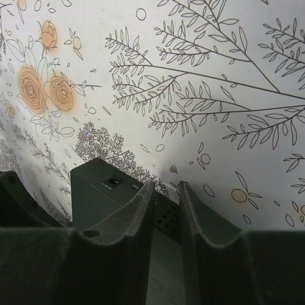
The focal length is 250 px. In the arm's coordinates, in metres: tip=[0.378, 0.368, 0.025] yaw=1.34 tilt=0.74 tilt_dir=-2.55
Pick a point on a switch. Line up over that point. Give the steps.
Switch: at (114, 182)
Spot straight below the gripper: (173, 182)
Offset right in the picture ≈ -0.038 m
Offset up in the picture ≈ -0.005 m
Picture right, in the arm's axes = (cos(yaw), sin(yaw)) = (cos(1.34), sin(1.34)) = (0.229, 0.973)
Picture up, in the arm's axes = (-sin(yaw), cos(yaw)) = (-0.973, 0.229)
Move = offset right × picture right + offset up × picture up = -0.038 × (0.229, 0.973) + (-0.005) × (-0.973, 0.229) = (-0.004, -0.038) m
Target = tip + move = (0.378, 0.368) + (-0.004, -0.038) = (0.374, 0.330) m
Length of the move = √((-0.004)² + (-0.038)²) = 0.038 m
Lined up already (within 0.02 m)? 0.038 ≥ 0.02, so no
